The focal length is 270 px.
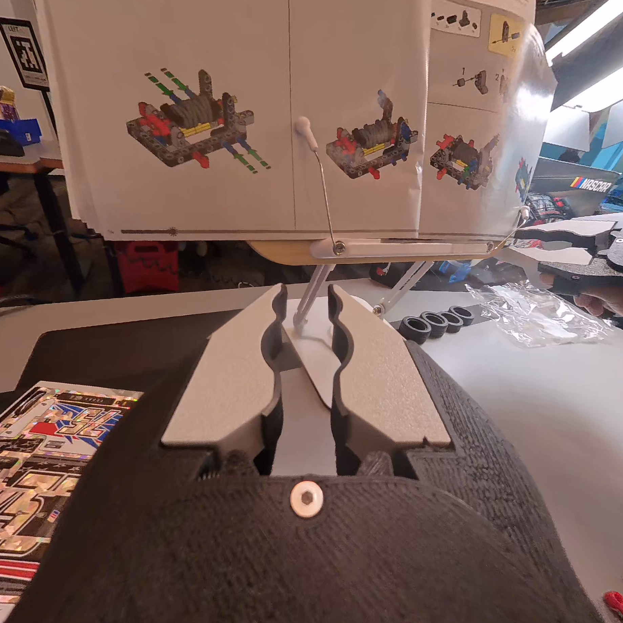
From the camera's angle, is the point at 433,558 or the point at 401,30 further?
the point at 401,30

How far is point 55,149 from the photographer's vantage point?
1.26 meters

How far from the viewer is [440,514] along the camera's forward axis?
48 millimetres

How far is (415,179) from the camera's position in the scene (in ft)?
0.76

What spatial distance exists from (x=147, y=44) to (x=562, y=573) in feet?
0.84

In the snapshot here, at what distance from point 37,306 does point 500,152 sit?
22.17 inches

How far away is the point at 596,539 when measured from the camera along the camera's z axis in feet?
0.72

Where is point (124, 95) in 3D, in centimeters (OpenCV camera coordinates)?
(-10.6, -12.2, 15.4)

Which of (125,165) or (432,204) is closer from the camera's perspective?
(125,165)

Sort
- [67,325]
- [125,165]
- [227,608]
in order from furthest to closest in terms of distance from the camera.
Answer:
1. [67,325]
2. [125,165]
3. [227,608]

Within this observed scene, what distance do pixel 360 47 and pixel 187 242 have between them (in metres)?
2.14

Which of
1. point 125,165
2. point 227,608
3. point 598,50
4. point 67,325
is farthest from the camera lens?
point 598,50

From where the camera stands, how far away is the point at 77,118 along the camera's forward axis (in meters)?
0.15

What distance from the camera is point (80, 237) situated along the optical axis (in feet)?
6.86

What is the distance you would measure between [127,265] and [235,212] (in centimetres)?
165.2

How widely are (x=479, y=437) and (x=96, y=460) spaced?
0.286ft

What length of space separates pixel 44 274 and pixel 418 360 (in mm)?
2294

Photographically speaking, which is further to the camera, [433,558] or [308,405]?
[308,405]

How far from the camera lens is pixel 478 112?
254mm

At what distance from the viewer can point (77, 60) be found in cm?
14.4

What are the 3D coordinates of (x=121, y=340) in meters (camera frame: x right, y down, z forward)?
(-0.223, 0.034, 0.318)

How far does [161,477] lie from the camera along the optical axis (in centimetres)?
5.6

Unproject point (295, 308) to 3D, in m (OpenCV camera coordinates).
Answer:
(-0.024, -0.004, 0.425)
